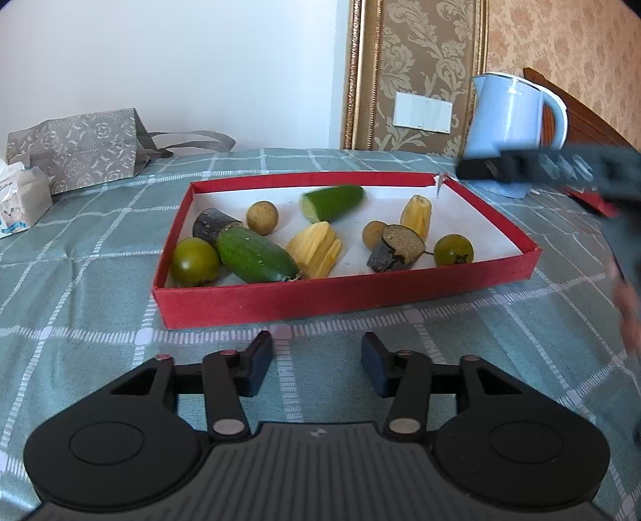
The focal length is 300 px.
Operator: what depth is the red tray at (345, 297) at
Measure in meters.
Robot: 0.182 meters
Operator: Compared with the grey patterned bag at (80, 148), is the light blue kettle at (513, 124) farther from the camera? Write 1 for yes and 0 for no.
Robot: 1
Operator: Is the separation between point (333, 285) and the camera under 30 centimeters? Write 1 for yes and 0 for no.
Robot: 1
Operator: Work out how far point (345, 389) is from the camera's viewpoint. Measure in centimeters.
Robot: 14.9 centimeters
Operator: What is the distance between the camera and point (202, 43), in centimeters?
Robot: 53.3 centimeters
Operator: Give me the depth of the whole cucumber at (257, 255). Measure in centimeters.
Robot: 17.8 centimeters
